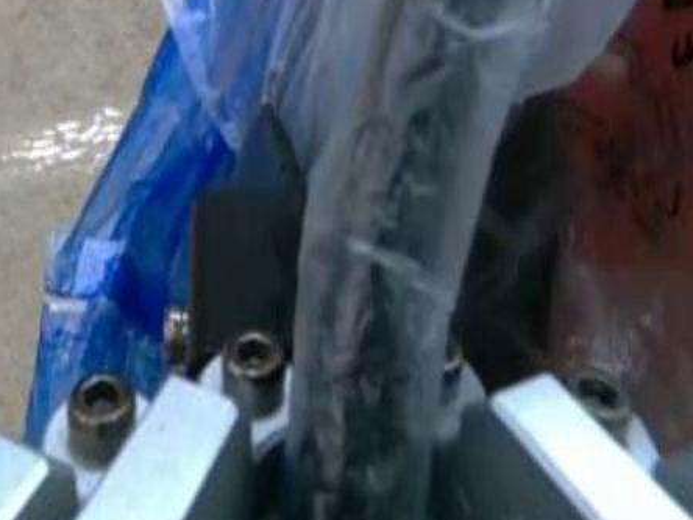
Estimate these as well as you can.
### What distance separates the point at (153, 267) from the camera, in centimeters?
Approx. 14 cm.

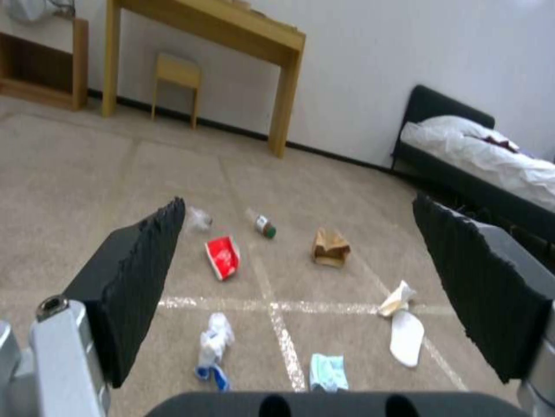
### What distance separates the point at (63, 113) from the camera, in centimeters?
Approx. 179 cm.

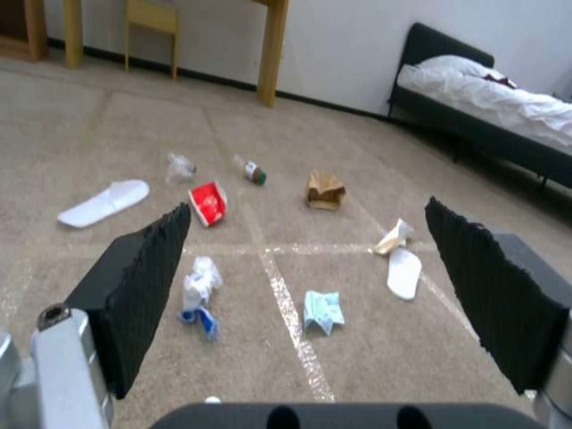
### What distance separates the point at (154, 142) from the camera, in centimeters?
Approx. 128 cm.

